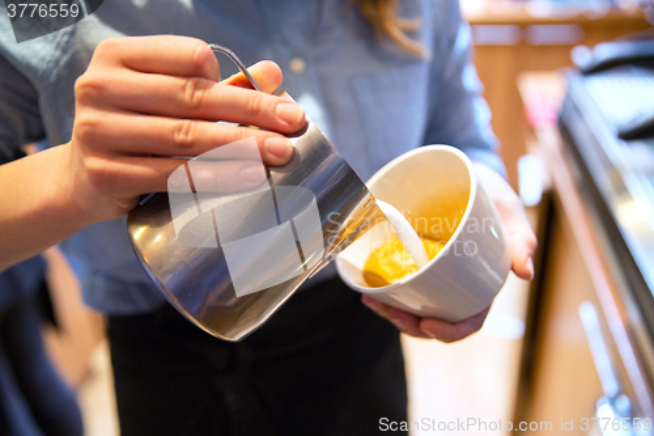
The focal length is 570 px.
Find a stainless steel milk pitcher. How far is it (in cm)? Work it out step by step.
Location: (250, 233)
Edges: (156, 283), (357, 178)
Size in pixels = √((357 - 156)² + (283 - 178)²) = 227 px
Physical size ≈ 8.6 cm
Depth = focal length × physical size / size in pixels = 570 × 8.6 / 227 = 21.6 cm
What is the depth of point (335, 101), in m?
0.31
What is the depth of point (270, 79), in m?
0.22
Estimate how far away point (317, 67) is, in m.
0.30
